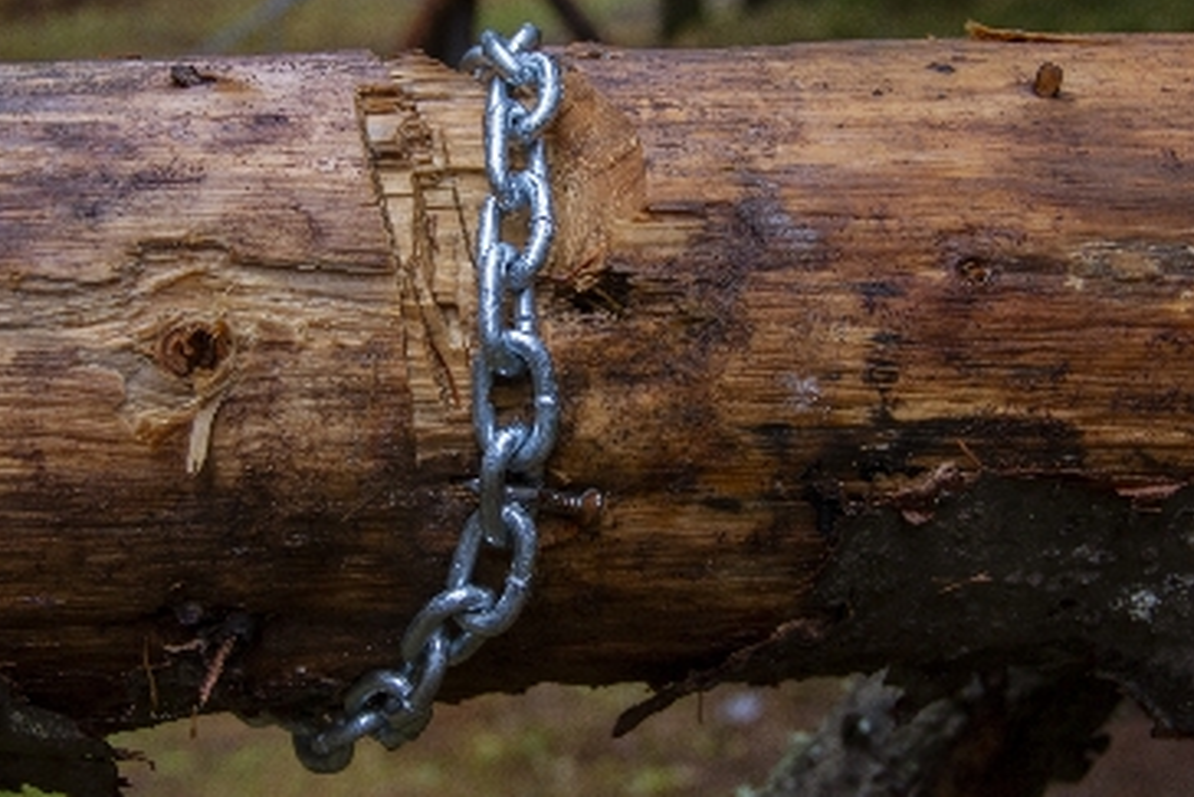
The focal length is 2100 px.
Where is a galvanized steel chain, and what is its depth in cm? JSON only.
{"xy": [496, 437], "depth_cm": 66.0}
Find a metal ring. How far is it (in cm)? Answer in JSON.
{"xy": [513, 578], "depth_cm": 66.9}
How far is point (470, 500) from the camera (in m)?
0.68
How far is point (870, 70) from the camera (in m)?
0.74
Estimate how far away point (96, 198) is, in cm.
67.5
